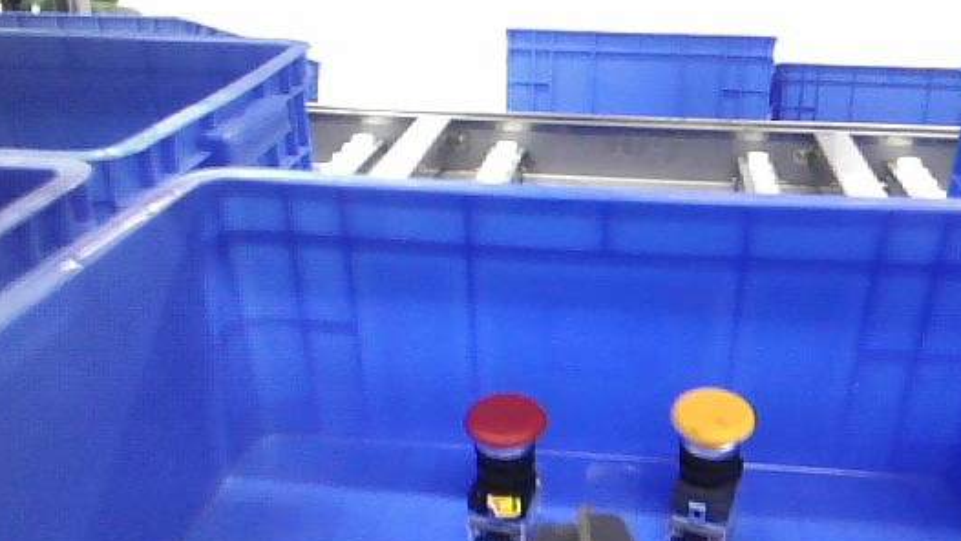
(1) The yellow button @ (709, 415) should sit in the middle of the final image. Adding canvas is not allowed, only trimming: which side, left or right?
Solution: Left
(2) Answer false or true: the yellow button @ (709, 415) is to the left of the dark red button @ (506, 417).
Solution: False
